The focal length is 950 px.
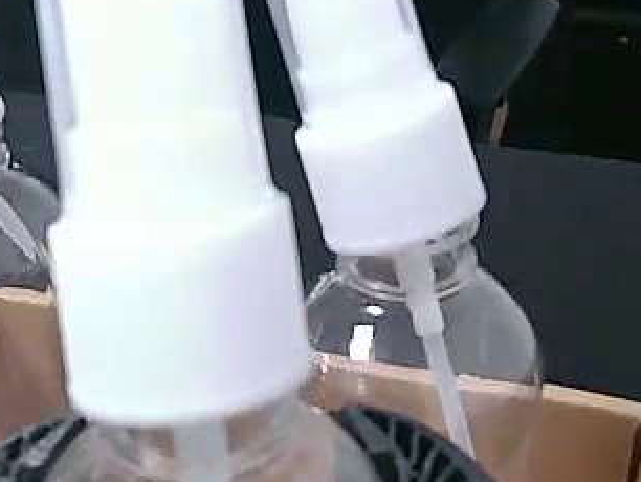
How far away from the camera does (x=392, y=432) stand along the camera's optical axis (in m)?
0.113

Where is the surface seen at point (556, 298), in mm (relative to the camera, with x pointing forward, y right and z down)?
(282, 69, 17)

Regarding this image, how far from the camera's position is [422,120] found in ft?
0.384

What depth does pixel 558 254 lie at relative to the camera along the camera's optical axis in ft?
0.982

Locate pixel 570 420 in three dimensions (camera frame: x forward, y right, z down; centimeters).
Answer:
(18.5, 4.8, 3.4)

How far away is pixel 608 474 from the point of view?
189 mm

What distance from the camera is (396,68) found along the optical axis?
0.382 ft

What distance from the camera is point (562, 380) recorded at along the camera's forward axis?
254 mm

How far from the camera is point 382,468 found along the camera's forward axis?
0.362 ft

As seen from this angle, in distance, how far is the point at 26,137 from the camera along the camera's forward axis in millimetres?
390

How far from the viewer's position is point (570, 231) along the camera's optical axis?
0.310 metres
